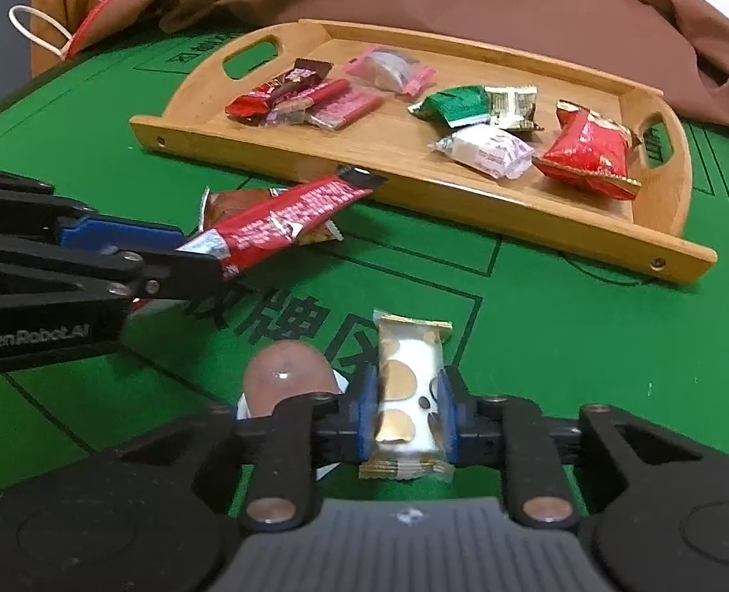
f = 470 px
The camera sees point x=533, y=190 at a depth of twenty-six centimetres.
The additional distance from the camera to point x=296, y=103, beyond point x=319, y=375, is fifteen centimetres.
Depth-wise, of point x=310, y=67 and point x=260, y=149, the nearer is point x=260, y=149.
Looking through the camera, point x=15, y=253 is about ten centimetres away.
